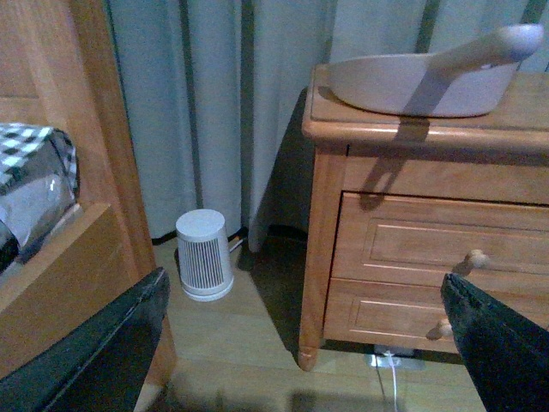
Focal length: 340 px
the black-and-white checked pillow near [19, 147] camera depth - 33.4 centimetres.
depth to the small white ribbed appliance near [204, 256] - 78.1 centimetres.
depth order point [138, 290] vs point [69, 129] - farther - Point [69, 129].
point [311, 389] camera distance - 63.6 centimetres.
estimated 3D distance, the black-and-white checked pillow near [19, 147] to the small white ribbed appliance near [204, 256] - 48.6 centimetres.
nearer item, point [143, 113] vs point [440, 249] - Point [440, 249].
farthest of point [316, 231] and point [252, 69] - Point [252, 69].
